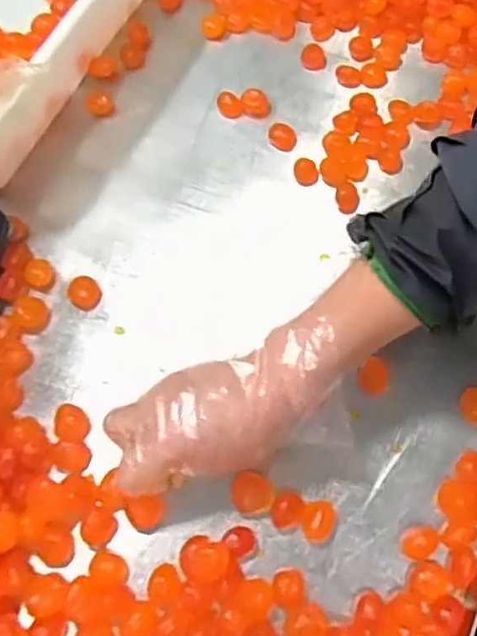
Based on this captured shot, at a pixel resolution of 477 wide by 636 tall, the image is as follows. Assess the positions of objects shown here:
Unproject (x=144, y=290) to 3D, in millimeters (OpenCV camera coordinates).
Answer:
(-76, -28, 583)

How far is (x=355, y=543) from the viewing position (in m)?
0.505

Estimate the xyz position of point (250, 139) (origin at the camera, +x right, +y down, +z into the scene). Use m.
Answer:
(0.013, -0.175, 0.624)

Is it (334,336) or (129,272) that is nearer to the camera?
(334,336)

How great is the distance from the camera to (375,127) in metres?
0.601

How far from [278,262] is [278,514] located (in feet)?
0.670

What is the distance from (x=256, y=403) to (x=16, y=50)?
0.461m

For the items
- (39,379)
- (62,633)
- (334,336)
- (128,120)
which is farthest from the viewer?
(128,120)

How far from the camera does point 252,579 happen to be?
500mm

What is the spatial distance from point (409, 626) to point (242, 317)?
10.13 inches

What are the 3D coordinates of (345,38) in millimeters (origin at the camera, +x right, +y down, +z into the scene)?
(111, -293, 639)

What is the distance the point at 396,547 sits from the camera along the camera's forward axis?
0.499 meters

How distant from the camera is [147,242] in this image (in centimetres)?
59.8

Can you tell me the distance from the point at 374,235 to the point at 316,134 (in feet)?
0.767

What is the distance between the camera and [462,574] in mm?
479

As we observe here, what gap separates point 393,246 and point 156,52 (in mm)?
404

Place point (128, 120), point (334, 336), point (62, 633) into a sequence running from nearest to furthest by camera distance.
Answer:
1. point (334, 336)
2. point (62, 633)
3. point (128, 120)

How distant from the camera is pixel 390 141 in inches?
23.42

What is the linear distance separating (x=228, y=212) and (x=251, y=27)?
21.5cm

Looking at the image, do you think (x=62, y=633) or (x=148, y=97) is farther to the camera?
(x=148, y=97)

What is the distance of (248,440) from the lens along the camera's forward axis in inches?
18.19

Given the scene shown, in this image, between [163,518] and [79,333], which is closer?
[163,518]

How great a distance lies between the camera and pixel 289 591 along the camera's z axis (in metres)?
0.487
